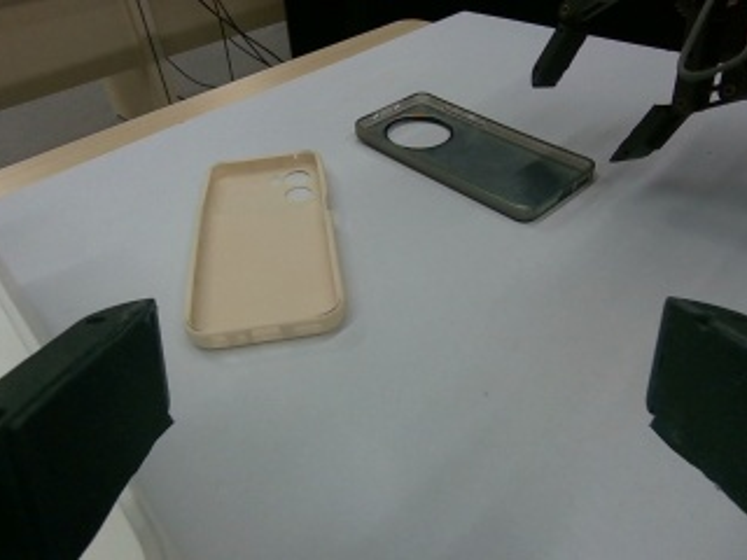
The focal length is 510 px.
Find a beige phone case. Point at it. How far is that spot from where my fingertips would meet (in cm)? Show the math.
Where the fingertips would meet: at (408, 314), depth ≈ 11.4 cm
Beige phone case: at (264, 285), depth ≈ 28.0 cm
Forward = object depth − fingertip depth = 28.0 − 11.4 = 16.6 cm
Right of the fingertips ≈ -6.5 cm
Down from the fingertips ≈ -0.5 cm
Straight-line distance = √(forward² + right² + down²) = √(16.6² + (-6.5)² + (-0.5)²) = 17.8 cm
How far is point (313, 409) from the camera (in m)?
0.220
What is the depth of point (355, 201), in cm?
33.8
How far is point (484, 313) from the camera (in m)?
0.258
